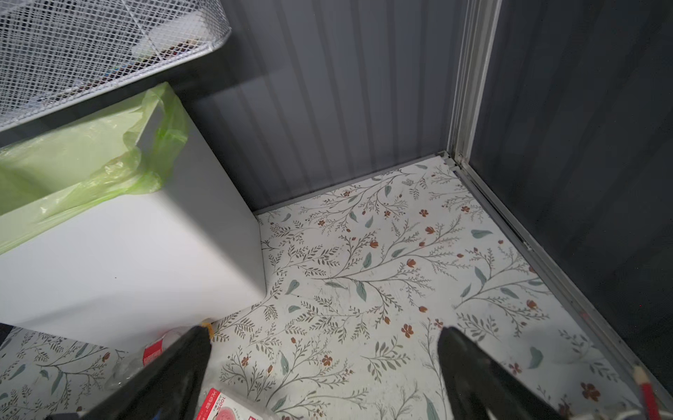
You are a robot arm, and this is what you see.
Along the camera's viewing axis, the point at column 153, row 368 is 0.068 m out.
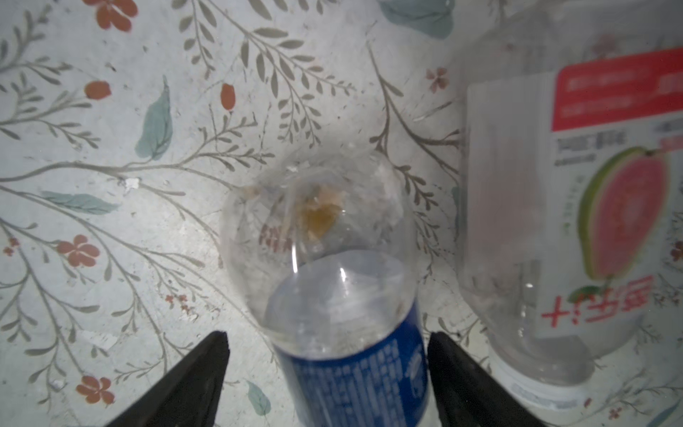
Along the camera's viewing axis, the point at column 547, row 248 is 0.083 m out.
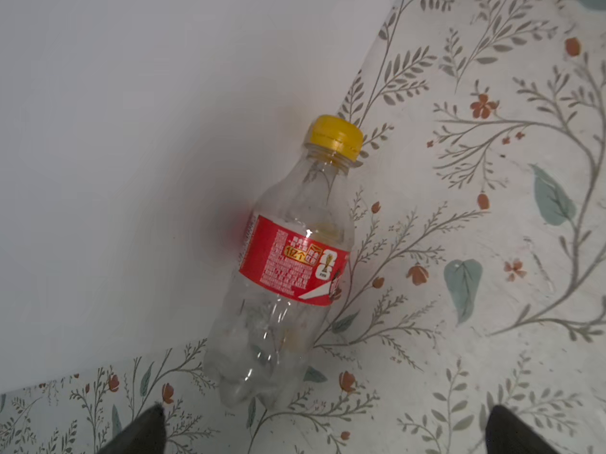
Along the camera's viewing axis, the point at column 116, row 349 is 0.174 m out.
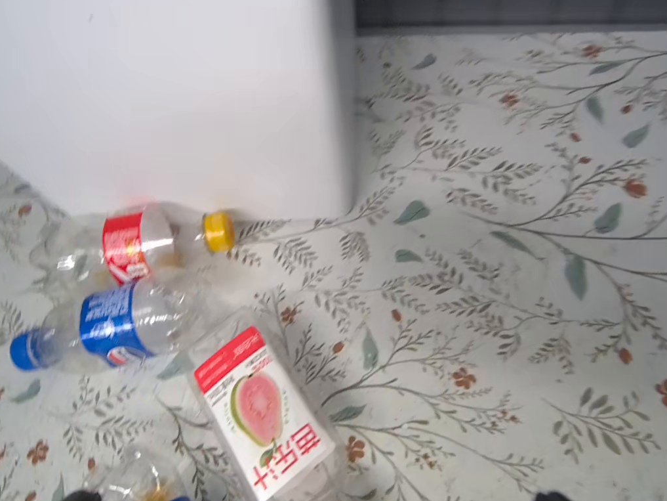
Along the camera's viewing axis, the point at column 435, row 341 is 0.327 m out.
